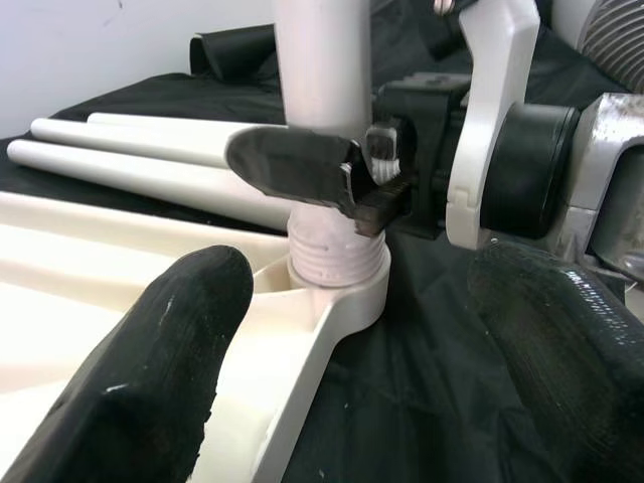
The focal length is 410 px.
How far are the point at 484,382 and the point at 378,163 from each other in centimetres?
11.5

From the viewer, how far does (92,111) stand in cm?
49.1

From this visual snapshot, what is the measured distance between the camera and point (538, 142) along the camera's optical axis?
0.118 meters

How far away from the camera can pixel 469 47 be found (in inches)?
4.58

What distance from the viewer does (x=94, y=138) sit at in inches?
14.50

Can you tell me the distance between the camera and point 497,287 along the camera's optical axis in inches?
3.44

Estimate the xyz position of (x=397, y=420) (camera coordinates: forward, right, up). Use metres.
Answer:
(0.170, 0.030, -0.075)

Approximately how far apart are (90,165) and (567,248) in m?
0.321

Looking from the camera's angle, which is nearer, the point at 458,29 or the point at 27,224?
the point at 458,29

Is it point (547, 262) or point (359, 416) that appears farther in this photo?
point (359, 416)

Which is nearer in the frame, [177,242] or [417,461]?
[417,461]

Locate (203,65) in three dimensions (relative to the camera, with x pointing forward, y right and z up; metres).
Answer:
(0.564, -0.172, 0.245)

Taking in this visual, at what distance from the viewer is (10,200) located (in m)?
0.259

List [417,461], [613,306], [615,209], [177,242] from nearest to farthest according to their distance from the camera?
[613,306]
[615,209]
[417,461]
[177,242]

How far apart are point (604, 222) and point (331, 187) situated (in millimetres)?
83

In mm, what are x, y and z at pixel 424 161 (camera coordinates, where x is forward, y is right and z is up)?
(130, 31, 26)

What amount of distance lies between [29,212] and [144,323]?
249mm

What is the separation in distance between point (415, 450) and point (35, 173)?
372mm

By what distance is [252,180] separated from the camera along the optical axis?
0.544ft

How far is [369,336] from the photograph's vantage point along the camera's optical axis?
0.686 ft

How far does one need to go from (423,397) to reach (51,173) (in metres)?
0.347

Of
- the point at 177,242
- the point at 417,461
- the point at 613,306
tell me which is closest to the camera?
the point at 613,306

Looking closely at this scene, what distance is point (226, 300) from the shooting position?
84 millimetres
